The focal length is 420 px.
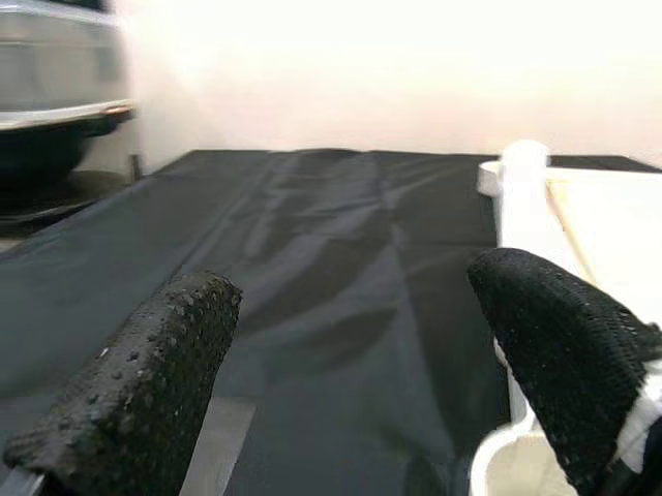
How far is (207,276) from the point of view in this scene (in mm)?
92

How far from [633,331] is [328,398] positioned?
183mm

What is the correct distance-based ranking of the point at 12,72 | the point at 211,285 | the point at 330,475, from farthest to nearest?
1. the point at 12,72
2. the point at 330,475
3. the point at 211,285

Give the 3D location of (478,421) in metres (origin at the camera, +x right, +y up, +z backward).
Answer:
(0.075, -0.088, -0.213)

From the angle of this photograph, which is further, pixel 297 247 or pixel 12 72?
pixel 12 72

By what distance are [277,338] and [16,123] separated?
537mm

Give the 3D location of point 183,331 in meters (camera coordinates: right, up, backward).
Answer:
(-0.026, -0.014, -0.073)

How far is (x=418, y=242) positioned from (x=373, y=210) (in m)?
0.103

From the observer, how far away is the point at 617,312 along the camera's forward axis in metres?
0.067

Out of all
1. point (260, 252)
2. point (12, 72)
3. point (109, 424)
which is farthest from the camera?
point (12, 72)

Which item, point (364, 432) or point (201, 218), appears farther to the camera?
point (201, 218)

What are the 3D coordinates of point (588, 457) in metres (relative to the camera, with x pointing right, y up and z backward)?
(0.041, -0.034, -0.066)

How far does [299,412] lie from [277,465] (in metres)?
0.033

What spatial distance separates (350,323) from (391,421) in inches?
3.52

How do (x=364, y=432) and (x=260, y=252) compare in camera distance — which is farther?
(x=260, y=252)

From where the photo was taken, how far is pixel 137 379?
6.0 cm

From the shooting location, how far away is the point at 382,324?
29.2cm

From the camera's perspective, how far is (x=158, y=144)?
2.723 ft

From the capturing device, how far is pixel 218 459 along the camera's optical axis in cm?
18.8

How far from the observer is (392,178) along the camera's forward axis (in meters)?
0.652

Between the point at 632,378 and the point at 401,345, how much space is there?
217 millimetres

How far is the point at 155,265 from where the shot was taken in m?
0.355

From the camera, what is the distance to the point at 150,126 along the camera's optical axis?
817 millimetres
